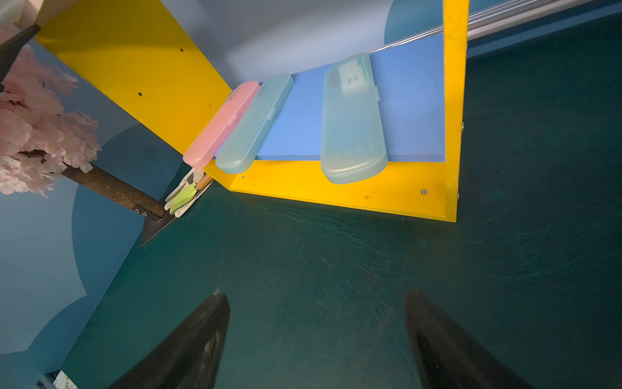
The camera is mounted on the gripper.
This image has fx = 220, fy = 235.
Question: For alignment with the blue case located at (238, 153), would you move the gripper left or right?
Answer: left

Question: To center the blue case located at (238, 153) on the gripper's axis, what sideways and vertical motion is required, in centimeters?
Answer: 12.6 cm left / 3.1 cm down

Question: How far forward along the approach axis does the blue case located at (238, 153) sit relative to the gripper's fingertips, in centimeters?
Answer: 27.4 cm

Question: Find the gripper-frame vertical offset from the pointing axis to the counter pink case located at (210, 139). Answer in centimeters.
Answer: 3.3 cm down

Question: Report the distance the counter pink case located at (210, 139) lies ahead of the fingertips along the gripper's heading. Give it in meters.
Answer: 0.351 m

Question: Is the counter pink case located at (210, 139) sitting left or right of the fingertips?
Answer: left

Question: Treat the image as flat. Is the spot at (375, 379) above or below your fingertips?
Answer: below

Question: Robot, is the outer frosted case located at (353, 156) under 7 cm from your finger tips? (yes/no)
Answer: no

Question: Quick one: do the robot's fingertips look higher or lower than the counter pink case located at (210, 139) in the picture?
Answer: lower

